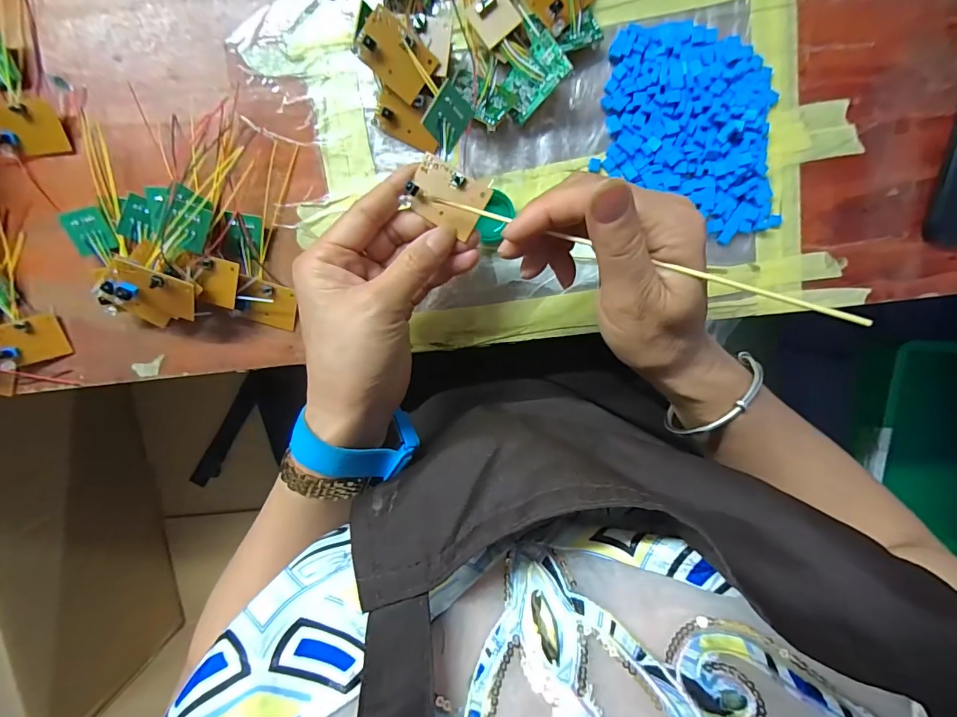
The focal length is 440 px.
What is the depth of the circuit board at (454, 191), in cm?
23.5
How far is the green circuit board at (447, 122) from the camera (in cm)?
24.4
